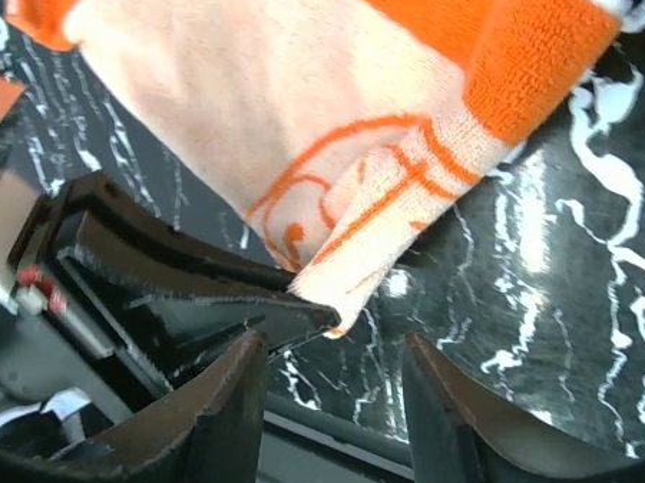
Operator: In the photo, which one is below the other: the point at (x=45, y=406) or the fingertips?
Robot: The point at (x=45, y=406)
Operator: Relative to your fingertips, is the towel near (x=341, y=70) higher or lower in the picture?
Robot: Higher
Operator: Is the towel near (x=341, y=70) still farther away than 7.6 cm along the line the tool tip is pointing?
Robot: Yes
